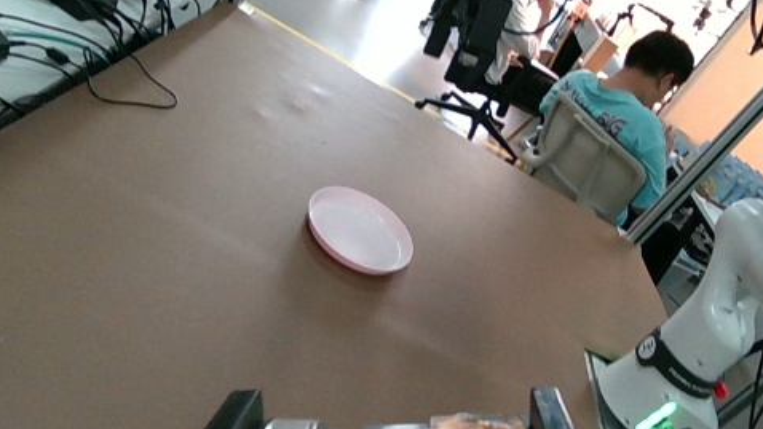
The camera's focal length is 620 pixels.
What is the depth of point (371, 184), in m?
1.176
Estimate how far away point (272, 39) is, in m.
1.444
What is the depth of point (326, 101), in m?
1.341
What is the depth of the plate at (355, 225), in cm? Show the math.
Actual span: about 18.7 cm
Edges: (311, 200), (407, 263)
Span in the image = sqrt((407 - 311)^2 + (263 - 200)^2) = 115 px
Depth = focal length * actual span / span in the image = 620 * 18.7 / 115 = 100.8 cm
